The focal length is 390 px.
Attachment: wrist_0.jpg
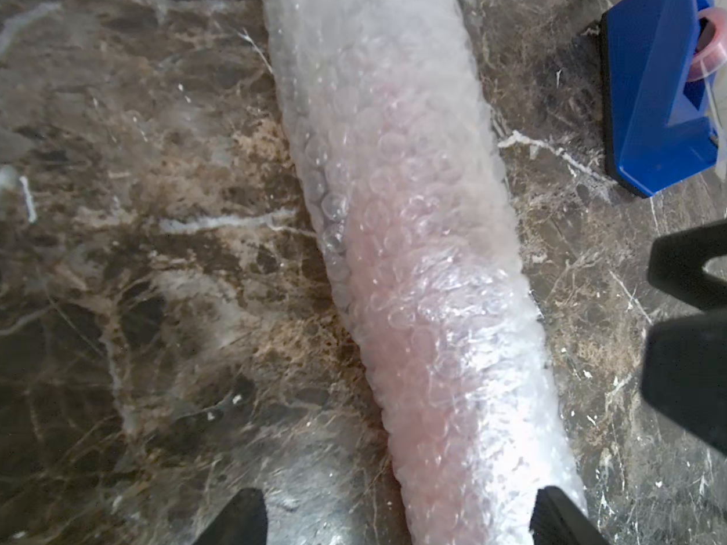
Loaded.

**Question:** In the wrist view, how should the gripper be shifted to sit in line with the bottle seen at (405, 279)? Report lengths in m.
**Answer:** 0.002 m right, 0.033 m up

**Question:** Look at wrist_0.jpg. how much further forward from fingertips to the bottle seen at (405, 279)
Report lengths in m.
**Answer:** 0.052 m

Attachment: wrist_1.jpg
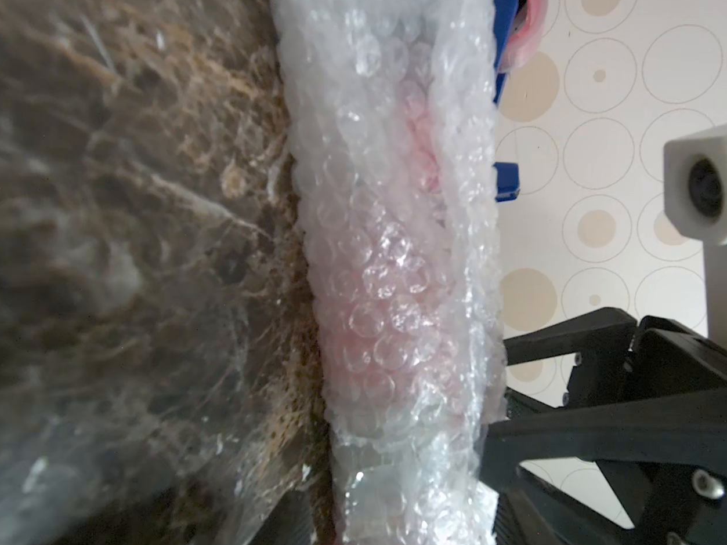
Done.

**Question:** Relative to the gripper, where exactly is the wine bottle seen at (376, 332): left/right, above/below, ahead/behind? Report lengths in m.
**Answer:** 0.006 m left, 0.029 m up, 0.030 m forward

